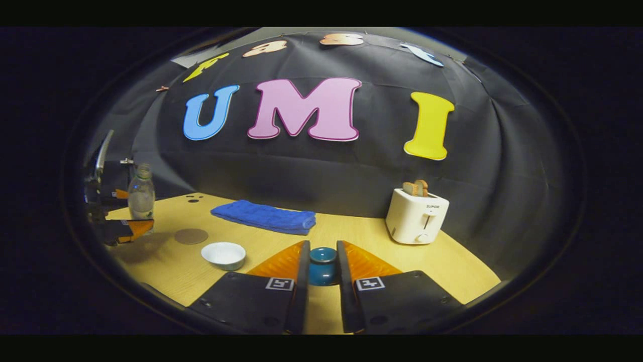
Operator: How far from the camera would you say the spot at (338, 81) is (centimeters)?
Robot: 48 cm.
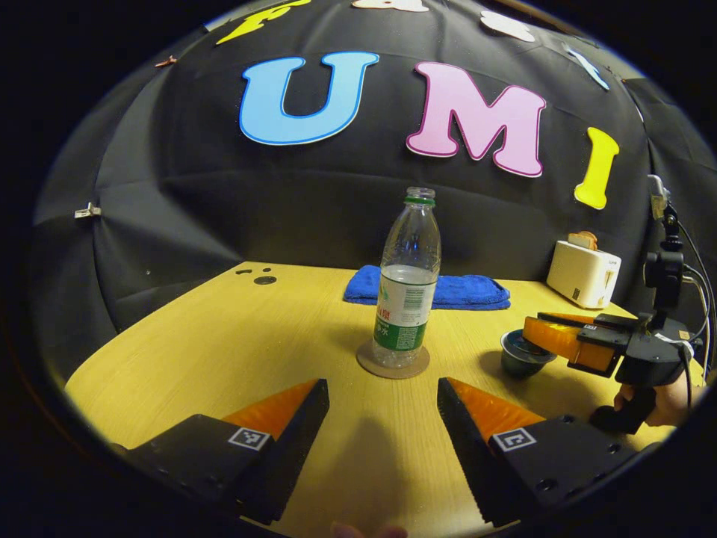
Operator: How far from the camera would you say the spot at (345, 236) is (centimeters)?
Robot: 55 cm.
